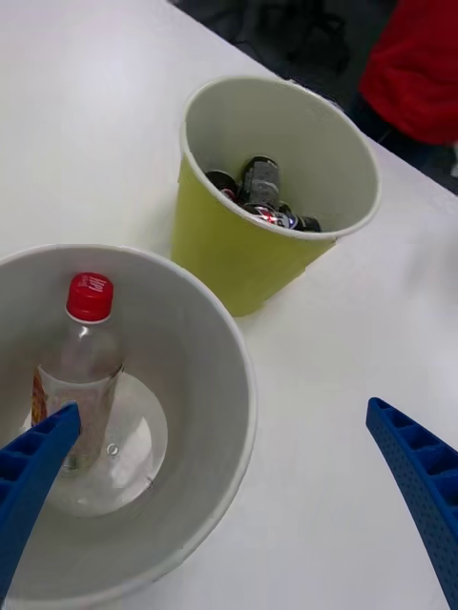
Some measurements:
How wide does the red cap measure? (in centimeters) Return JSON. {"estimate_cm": 2.8}
